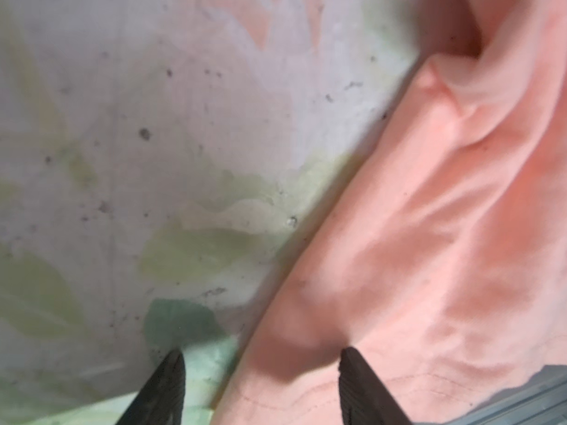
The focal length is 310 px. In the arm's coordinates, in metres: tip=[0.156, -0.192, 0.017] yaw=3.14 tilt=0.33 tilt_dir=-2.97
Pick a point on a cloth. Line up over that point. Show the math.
Cloth: pixel (476, 261)
Going straight down, the gripper lands at: (256, 358)
Gap right in the picture ~ 0.074 m
Gap up in the picture ~ 0.024 m
Picture right, in the arm's axes = (cos(yaw), sin(yaw)) = (cos(3.14), sin(3.14)) = (-1.000, 0.002)
Picture up, in the arm's axes = (-sin(yaw), cos(yaw)) = (-0.002, -1.000)
Move = gap right * picture right + gap up * picture up = 0.074 * (-1.000, 0.002) + 0.024 * (-0.002, -1.000) = (-0.074, -0.024) m
Target = tip + move = (0.156, -0.192) + (-0.074, -0.024) = (0.082, -0.216) m
Length of the move = sqrt((-0.074)**2 + (-0.024)**2) = 0.078 m
Lined up to begin with (within 0.02 m)? 0.078 >= 0.02, so no
